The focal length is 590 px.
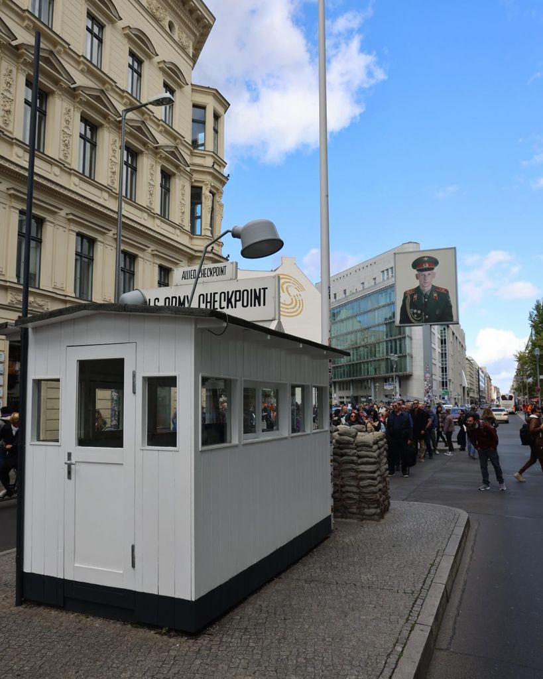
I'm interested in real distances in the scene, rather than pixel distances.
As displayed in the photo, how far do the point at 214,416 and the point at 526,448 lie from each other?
2210 centimetres

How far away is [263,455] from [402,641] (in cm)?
210

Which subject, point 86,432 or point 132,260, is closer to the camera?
point 86,432

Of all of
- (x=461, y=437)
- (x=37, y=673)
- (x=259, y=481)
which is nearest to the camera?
(x=37, y=673)

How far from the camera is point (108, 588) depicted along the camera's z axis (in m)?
4.76

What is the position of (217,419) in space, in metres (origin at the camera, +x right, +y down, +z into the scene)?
(-0.46, 0.68, 5.06)

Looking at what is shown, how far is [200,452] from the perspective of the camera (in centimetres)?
462

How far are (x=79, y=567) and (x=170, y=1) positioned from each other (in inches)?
1260

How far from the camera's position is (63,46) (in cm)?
2270

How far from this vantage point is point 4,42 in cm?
1958

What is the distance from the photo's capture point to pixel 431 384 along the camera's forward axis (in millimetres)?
31578

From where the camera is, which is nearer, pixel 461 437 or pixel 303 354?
pixel 303 354

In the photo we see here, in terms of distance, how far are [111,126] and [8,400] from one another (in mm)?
12640

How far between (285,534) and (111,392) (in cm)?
250

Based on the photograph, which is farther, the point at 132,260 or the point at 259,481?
the point at 132,260

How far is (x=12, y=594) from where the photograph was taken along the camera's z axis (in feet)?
17.6

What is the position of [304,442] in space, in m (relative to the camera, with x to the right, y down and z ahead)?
(0.39, 1.21, 6.94)

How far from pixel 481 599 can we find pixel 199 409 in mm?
3465

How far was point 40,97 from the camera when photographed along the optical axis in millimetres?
22125

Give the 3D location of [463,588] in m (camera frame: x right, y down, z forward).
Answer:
(1.99, 2.58, 6.13)

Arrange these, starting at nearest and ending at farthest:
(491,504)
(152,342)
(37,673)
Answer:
(37,673) < (152,342) < (491,504)

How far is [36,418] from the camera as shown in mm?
5352

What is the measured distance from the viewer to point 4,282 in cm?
1927
